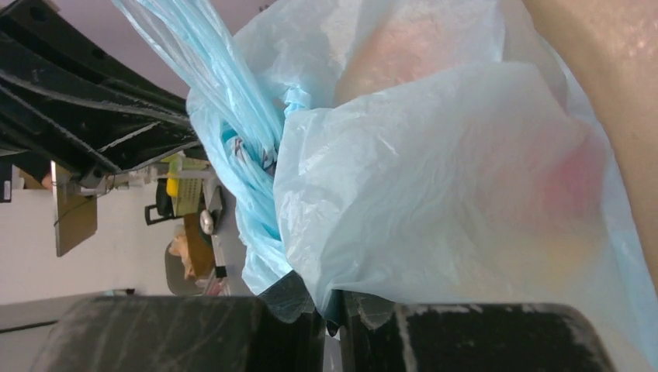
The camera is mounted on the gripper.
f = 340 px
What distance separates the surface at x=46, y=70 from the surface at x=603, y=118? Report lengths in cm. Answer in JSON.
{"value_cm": 31.0}

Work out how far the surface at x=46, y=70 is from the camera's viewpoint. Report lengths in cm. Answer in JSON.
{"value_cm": 18.1}

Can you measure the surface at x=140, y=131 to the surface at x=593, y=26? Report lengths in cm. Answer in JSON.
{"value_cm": 27.8}

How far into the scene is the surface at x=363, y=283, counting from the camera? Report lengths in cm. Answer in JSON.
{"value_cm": 9.4}

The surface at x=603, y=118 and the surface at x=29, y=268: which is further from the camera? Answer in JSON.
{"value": "surface at x=29, y=268"}

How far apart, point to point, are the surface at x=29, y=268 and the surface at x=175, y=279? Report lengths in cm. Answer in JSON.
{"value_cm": 110.4}

